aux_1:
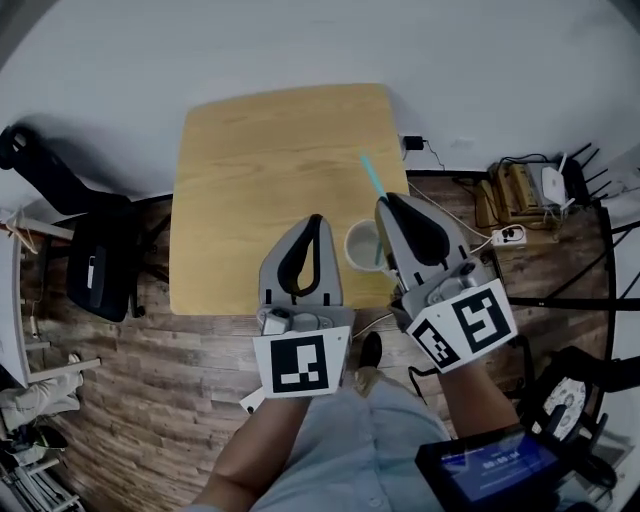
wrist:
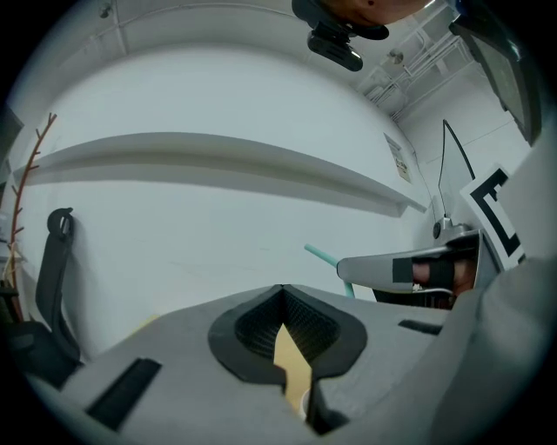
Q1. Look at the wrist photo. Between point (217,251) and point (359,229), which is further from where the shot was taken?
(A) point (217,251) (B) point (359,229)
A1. (B) point (359,229)

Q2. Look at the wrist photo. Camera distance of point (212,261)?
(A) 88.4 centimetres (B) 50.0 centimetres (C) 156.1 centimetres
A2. (B) 50.0 centimetres

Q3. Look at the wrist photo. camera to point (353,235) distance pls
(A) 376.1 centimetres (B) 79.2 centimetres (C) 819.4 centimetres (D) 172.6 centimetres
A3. (B) 79.2 centimetres

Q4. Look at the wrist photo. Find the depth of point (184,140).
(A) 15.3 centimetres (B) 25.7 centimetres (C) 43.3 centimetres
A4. (C) 43.3 centimetres

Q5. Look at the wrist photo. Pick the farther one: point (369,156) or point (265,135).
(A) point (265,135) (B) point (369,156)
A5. (B) point (369,156)

